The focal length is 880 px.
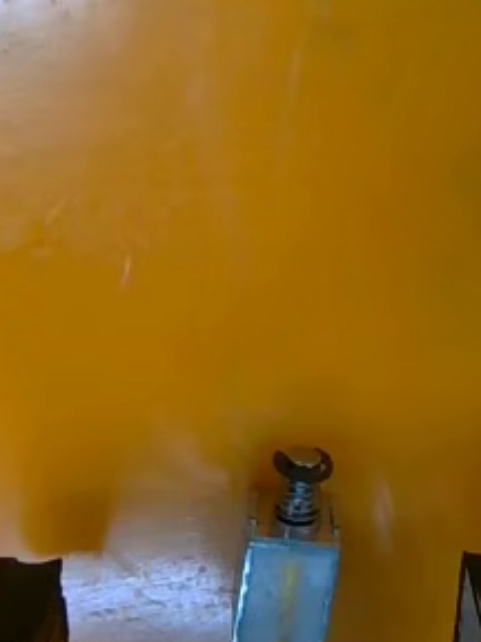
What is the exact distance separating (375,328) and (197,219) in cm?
2.5

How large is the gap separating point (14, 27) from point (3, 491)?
58mm

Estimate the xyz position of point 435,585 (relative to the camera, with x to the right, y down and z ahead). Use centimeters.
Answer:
(2.5, 3.4, 12.0)

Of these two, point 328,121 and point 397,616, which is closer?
point 328,121

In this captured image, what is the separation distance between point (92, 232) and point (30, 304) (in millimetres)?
12

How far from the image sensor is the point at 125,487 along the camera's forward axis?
11.6 centimetres

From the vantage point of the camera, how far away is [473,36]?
0.092 metres

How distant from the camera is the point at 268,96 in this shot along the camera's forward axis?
9.5 cm

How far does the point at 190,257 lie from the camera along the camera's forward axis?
0.103 meters

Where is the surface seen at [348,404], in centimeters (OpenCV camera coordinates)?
(1.3, 1.0, 11.0)

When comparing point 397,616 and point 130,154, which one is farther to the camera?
point 397,616

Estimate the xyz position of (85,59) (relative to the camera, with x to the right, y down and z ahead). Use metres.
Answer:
(-0.017, -0.029, 0.095)

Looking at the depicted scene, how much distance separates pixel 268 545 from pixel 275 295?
2.8 centimetres

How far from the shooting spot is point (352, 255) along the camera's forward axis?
102 mm

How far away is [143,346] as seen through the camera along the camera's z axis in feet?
0.354

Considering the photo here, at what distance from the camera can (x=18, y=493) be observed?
0.383 feet

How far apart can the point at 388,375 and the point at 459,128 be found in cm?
3.1

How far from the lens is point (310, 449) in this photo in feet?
0.363

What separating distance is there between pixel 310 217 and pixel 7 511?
5.5cm

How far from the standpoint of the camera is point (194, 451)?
4.46 inches
